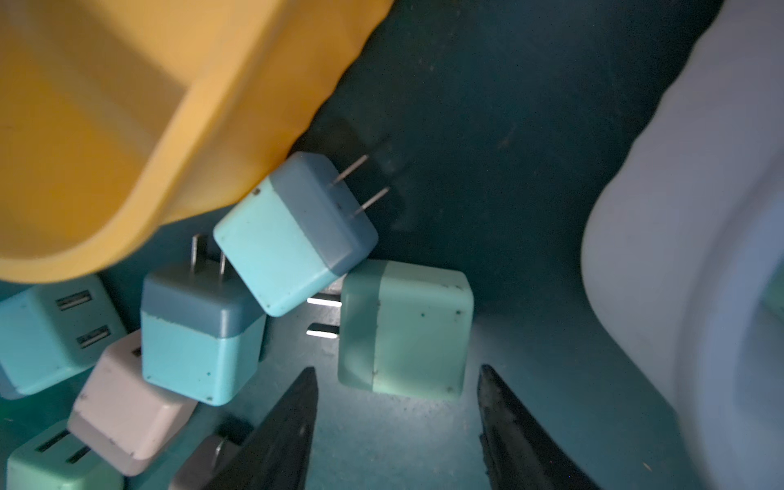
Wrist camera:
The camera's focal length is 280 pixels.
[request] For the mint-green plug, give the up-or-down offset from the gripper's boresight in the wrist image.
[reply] up 18 millimeters
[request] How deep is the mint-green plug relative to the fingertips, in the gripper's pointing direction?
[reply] 8 millimeters
